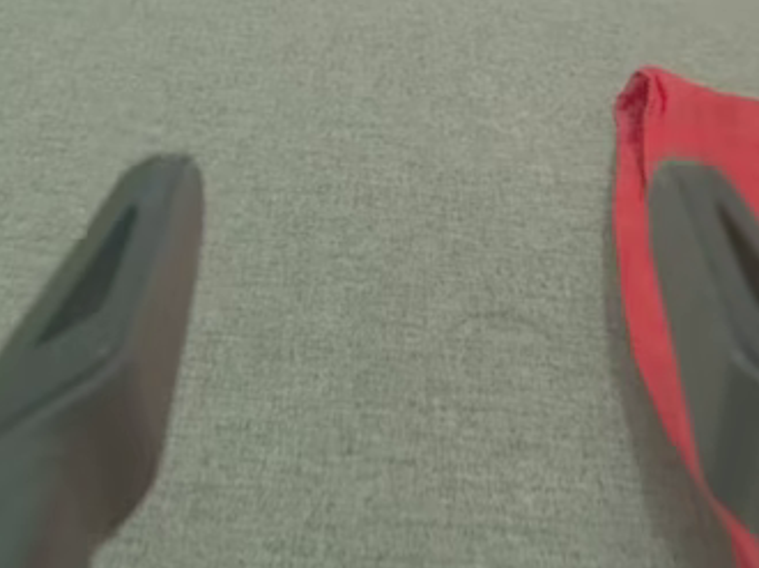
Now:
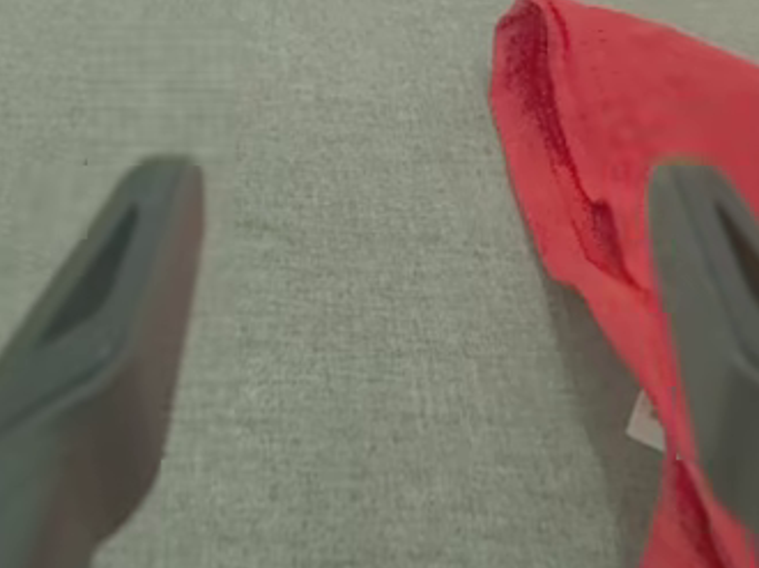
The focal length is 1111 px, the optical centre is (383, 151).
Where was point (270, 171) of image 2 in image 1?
[518, 257]
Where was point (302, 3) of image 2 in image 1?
[527, 78]
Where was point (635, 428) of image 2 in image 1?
out of view
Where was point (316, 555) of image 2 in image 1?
out of view
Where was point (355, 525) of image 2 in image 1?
out of view
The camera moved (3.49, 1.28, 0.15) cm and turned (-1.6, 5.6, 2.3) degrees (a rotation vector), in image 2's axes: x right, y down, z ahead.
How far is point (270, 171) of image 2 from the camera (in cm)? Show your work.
In image 1: (518, 257)
Lens distortion: small
Corrected for the turn = (518, 257) rotated by (1.6, -5.6, -2.3) degrees = (412, 222)
Shift in x = 412 − 270 = 142 px
Pixels from centre = 412 − 383 = 29 px
Depth = (focal length × move right − pixels from centre × move ahead) / shift = (1111 × 3.49 − 29 × 0.15) / 142 = (3877.39 − 4.35) / 142 = 3873.04 / 142 = 27.3 cm
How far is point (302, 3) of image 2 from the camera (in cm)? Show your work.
In image 1: (527, 78)
Lens distortion: small
Corrected for the turn = (527, 78) rotated by (1.6, -5.6, -2.3) degrees = (414, 44)
Shift in x = 414 − 302 = 112 px
Pixels from centre = 414 − 383 = 31 px
Depth = (focal length × move right − pixels from centre × move ahead) / shift = (1111 × 3.49 − 31 × 0.15) / 112 = (3877.39 − 4.65) / 112 = 3872.74 / 112 = 34.6 cm
